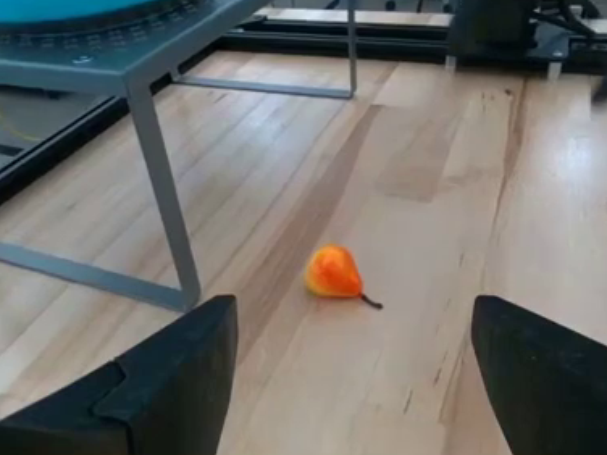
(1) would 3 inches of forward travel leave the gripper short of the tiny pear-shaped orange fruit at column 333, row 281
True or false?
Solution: True.
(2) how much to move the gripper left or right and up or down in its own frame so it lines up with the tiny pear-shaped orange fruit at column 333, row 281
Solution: Right 0.1 inches / down 3.1 inches.
